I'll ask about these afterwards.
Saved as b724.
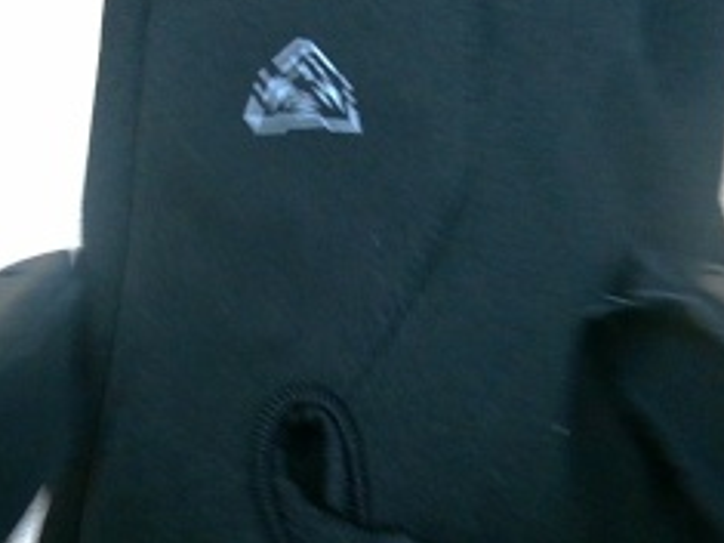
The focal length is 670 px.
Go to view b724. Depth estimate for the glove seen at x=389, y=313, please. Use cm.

11.9 cm

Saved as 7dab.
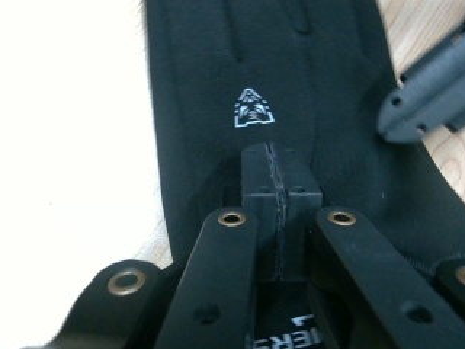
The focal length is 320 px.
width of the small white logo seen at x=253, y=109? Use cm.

1.3 cm

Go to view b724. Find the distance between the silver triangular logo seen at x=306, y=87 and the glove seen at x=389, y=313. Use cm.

4.6 cm

